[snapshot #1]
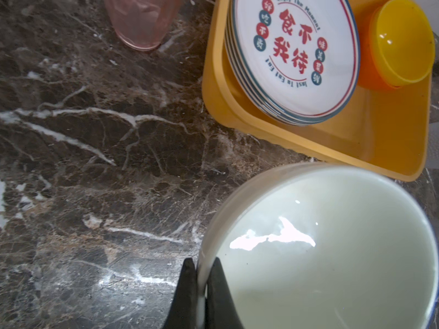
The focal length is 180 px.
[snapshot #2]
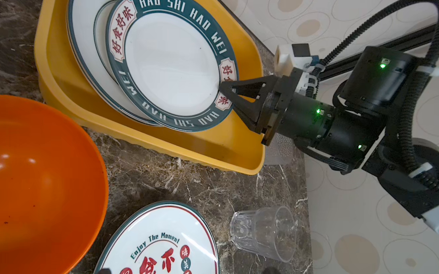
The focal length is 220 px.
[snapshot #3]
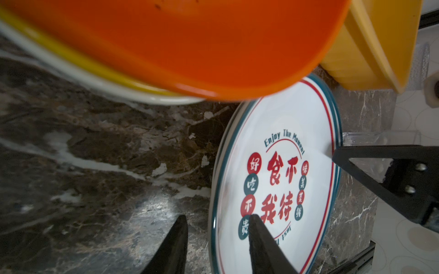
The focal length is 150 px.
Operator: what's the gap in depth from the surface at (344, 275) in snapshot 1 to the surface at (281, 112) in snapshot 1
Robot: It's 3.8 inches farther away.
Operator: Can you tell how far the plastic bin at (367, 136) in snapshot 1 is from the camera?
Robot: Roughly 14.1 inches from the viewpoint.
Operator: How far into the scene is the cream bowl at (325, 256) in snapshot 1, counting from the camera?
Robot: I'd estimate 5.0 inches.
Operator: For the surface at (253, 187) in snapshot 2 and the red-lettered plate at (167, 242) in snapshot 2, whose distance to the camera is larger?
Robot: The surface at (253, 187) in snapshot 2 is the more distant one.
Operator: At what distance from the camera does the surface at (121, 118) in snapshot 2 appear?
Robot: Around 10.8 inches.
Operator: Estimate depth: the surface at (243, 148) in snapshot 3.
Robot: About 5.2 inches.
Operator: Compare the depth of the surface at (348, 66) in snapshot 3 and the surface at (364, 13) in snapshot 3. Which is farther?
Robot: Farther: the surface at (348, 66) in snapshot 3
